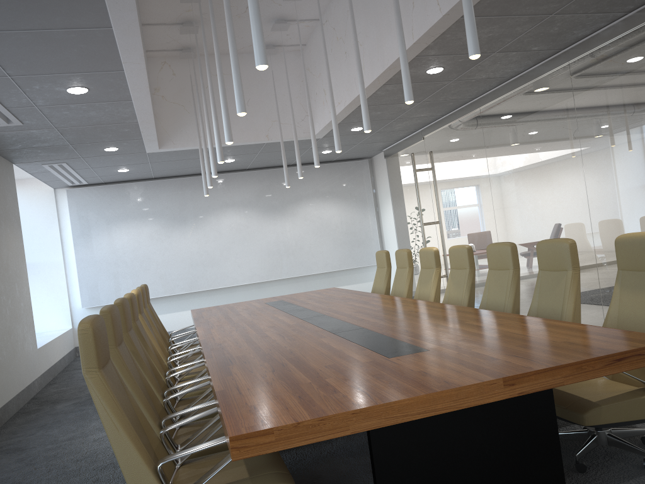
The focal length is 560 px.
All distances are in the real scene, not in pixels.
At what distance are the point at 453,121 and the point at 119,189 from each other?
22.7 ft

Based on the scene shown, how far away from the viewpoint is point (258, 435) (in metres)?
2.28

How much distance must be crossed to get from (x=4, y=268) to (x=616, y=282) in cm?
731

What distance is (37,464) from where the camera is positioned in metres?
5.03

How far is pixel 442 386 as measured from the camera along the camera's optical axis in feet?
8.42

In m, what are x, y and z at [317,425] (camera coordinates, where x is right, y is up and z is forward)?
(-0.02, -0.77, 2.34)

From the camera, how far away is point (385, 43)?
6.26 m

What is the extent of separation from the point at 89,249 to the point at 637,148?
995 cm

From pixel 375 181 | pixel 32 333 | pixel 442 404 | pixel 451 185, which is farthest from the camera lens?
pixel 375 181

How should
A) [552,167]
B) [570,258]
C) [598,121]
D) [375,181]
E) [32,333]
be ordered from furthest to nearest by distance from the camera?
[375,181] > [32,333] > [552,167] > [598,121] > [570,258]

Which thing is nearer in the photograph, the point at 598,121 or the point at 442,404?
the point at 442,404

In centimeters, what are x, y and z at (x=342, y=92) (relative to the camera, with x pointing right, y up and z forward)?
(29, 211, 790)

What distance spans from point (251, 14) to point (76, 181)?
9.11 meters

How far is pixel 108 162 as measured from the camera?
9576 millimetres

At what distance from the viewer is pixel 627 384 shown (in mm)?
3756

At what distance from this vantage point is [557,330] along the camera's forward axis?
11.3ft

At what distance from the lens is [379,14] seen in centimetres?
632

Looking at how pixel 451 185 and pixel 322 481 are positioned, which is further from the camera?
pixel 451 185

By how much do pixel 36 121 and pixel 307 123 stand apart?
4.43 meters

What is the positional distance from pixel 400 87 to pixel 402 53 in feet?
9.79

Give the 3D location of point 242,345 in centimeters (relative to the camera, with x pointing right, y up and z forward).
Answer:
(-65, -83, 449)

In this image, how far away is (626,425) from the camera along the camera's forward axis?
11.1 feet

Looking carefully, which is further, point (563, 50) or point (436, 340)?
point (563, 50)
